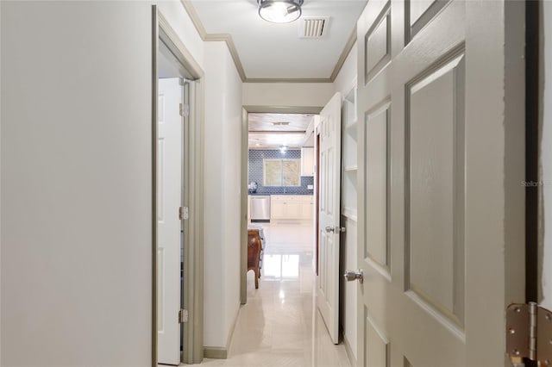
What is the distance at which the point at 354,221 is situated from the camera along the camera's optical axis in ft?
7.89

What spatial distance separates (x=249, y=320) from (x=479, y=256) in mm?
2807

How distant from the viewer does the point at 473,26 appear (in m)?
0.59

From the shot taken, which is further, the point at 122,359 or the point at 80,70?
the point at 122,359

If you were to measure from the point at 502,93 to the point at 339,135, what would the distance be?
207cm

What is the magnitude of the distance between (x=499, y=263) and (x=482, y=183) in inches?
5.5

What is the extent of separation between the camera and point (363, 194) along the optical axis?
1.27 metres

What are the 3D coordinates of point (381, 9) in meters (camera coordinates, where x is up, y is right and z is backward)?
(0.59, 0.36, -1.08)

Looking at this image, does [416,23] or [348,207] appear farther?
[348,207]

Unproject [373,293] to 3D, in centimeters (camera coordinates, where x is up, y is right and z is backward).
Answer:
(-39, 35, -114)

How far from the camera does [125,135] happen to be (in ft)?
3.77

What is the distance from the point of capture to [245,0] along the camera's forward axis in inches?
75.8

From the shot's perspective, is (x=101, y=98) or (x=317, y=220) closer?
(x=101, y=98)

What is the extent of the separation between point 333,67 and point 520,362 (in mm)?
2893

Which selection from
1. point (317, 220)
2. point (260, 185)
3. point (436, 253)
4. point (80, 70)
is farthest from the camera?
point (260, 185)

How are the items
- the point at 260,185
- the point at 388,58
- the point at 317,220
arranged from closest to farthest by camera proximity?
the point at 388,58 → the point at 317,220 → the point at 260,185

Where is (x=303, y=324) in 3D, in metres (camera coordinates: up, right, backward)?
(-1.33, 0.26, -3.00)

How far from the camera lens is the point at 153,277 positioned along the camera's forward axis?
4.59 feet

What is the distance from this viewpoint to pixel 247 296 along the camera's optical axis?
3.67m

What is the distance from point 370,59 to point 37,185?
3.74 feet

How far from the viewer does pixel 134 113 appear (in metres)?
1.22

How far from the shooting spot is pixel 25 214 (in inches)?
27.7

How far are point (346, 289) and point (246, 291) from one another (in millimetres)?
1289
